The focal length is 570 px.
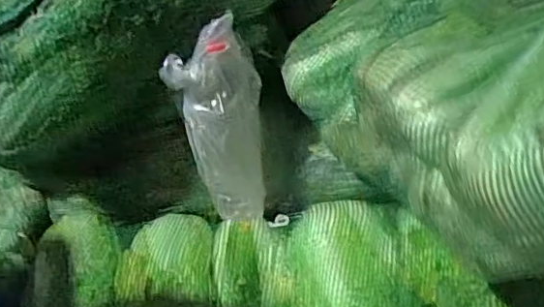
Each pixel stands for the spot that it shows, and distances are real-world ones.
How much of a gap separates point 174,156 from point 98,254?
166mm

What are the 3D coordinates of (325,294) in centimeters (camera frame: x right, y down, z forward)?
(6.4, 16.7, 67.8)

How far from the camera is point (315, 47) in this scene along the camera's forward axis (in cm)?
74.7

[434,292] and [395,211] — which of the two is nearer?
[434,292]

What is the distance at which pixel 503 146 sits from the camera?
375 millimetres

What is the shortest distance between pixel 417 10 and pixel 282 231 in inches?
13.10

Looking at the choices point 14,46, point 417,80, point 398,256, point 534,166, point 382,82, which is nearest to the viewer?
point 534,166

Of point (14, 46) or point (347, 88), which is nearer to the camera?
point (14, 46)

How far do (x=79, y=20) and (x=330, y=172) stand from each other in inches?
14.72

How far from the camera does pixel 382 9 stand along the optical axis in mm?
717

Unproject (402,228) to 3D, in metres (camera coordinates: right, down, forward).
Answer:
(0.164, 0.094, 0.721)

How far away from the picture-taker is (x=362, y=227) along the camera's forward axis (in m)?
0.732

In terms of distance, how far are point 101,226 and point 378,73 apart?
45.5 centimetres

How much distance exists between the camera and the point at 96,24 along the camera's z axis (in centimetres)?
65.6

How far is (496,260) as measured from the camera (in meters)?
0.472

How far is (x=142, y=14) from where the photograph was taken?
689mm

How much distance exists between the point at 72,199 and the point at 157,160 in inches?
6.59

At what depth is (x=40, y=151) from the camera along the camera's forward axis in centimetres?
69.3

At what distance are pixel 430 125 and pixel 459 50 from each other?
104mm

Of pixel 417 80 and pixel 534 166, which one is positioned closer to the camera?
pixel 534 166

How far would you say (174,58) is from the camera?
0.685m

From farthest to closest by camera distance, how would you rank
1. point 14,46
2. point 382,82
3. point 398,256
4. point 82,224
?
point 82,224
point 398,256
point 14,46
point 382,82

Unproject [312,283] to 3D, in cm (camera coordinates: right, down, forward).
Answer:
(5.0, 16.2, 71.3)
